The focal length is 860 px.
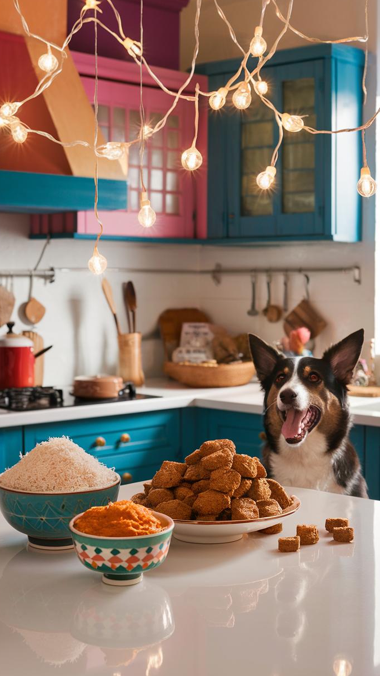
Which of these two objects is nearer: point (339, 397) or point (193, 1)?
point (339, 397)

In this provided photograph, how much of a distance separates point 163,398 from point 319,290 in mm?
989

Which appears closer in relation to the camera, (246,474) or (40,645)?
(40,645)

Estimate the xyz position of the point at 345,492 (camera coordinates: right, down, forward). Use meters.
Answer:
(0.41, 0.40, 2.23)

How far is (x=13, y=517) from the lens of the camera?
1.53 m

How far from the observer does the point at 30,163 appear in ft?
11.1

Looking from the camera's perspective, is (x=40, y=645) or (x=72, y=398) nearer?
(x=40, y=645)

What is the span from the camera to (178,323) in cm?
442

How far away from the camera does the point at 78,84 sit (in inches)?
139

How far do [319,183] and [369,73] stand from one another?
0.57 m

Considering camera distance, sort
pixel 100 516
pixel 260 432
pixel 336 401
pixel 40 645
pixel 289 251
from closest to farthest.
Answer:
1. pixel 40 645
2. pixel 100 516
3. pixel 336 401
4. pixel 260 432
5. pixel 289 251

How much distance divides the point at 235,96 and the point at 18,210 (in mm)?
2239

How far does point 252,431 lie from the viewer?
11.5ft

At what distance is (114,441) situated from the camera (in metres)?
3.41

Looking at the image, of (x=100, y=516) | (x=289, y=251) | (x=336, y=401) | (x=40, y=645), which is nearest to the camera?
(x=40, y=645)

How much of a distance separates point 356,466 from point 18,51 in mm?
2122

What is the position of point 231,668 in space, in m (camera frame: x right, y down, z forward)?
(0.05, 0.42, 1.08)

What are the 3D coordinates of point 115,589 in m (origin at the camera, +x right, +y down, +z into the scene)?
(-0.12, 0.40, 1.38)

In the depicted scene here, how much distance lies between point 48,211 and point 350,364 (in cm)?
185

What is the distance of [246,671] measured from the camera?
107cm

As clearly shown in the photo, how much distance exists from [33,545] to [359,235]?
8.53 feet

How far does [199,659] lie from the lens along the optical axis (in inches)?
43.6

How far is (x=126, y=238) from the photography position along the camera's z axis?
383 centimetres
